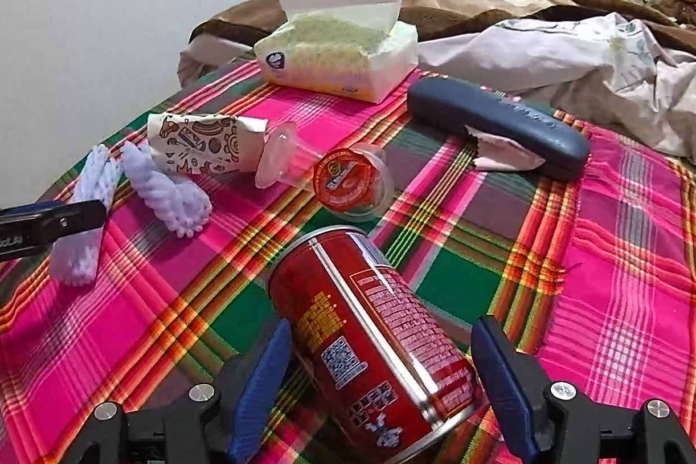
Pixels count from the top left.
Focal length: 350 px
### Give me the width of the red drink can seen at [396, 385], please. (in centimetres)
4.5

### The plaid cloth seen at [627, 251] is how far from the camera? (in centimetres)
18.0

